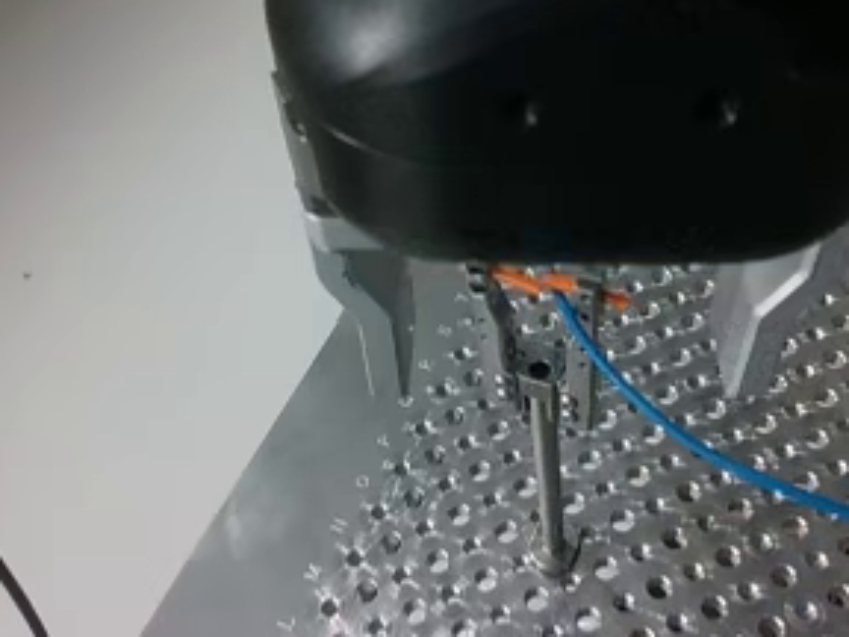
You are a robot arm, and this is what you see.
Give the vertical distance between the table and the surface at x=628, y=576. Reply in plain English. Relative to the table, the height of the surface at x=628, y=576 is 0.0 centimetres.
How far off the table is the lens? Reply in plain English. The camera is 32.3 centimetres above the table.
